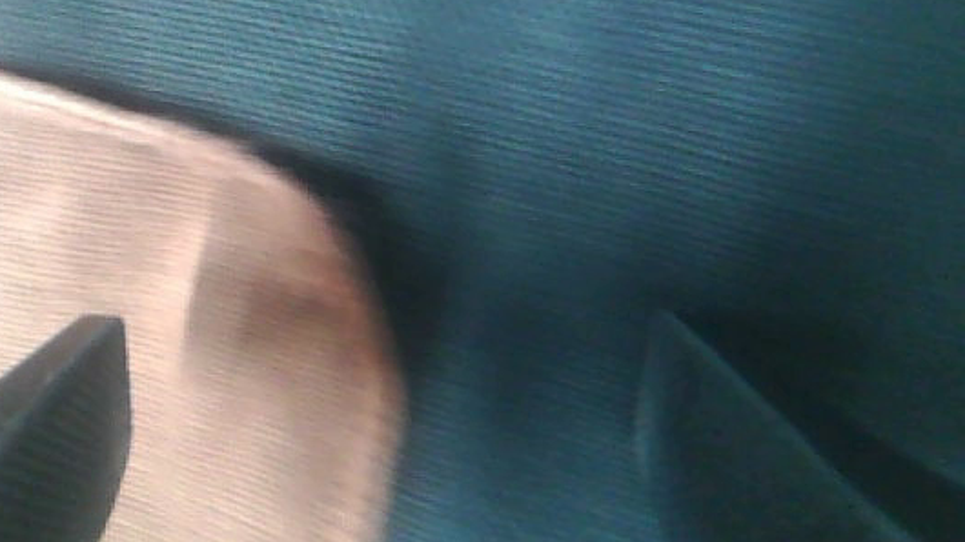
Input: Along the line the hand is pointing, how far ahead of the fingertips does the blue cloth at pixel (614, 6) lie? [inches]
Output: 0.7
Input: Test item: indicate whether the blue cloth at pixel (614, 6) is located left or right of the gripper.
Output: right
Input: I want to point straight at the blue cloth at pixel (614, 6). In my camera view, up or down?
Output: up
